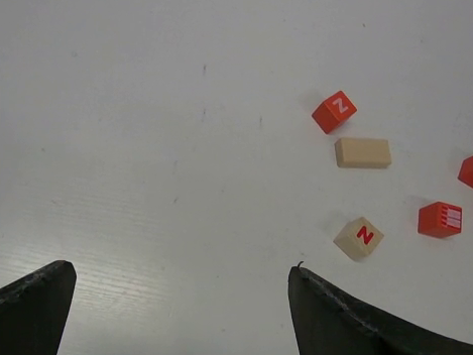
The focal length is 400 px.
[request] From the camera's view, if a tape measure were pulled out from the small red block at column 337, row 108 to reach the gripper, which way would it extend, right or left?
[reply] left
[request] If the image were rotated 180 degrees, which side would the pale tan block at column 354, row 153 be on, left or right?
[reply] left
